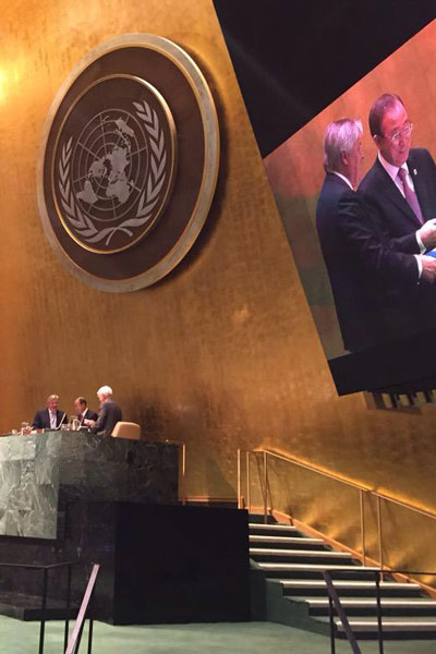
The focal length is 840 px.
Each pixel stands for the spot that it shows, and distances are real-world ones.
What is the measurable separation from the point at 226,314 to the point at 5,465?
363 centimetres

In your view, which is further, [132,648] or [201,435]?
[201,435]

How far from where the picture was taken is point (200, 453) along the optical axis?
11.3 m

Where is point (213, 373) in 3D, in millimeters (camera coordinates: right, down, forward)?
(-65, 611, 11141)

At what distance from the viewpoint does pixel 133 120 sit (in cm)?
1207

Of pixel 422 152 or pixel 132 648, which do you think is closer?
pixel 132 648

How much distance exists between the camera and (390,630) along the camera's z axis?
6910 mm

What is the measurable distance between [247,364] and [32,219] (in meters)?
4.87

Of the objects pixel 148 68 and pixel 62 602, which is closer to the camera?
pixel 62 602

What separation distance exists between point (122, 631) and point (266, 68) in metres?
5.78

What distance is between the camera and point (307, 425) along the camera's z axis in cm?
1017

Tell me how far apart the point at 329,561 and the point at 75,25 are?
8893 millimetres

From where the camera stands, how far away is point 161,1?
11.8 metres

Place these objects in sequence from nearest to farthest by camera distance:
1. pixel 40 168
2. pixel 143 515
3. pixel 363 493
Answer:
pixel 143 515
pixel 363 493
pixel 40 168

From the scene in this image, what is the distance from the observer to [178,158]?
1149cm

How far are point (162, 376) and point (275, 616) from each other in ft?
14.7

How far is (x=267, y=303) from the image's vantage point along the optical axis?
34.8ft

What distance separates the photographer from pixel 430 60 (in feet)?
24.5

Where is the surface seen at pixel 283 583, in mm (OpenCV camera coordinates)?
(615, 2394, 7875)

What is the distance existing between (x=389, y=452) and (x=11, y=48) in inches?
367

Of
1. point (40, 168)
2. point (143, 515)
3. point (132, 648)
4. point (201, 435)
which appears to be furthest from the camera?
point (40, 168)

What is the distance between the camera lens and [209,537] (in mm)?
8008

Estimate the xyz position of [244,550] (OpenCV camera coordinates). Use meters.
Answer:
(0.26, 2.17, 8.16)
